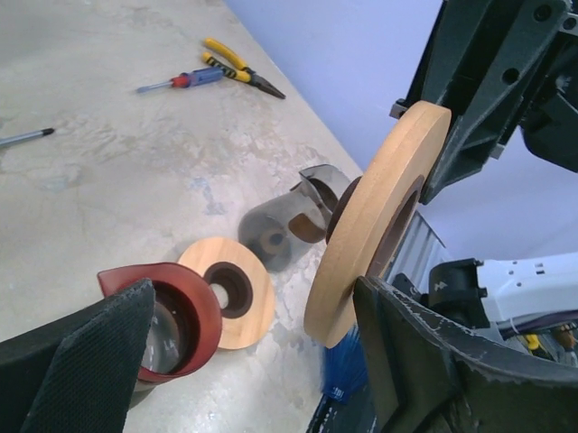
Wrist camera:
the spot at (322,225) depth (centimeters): 41.4
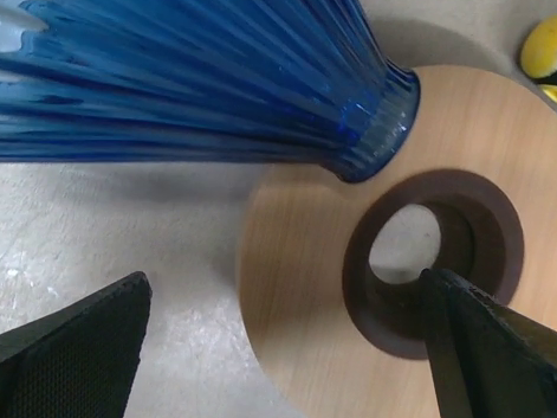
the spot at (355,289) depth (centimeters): 15.0
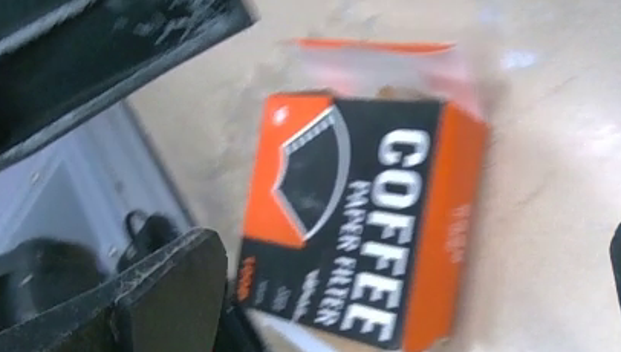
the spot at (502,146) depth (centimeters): 37.2
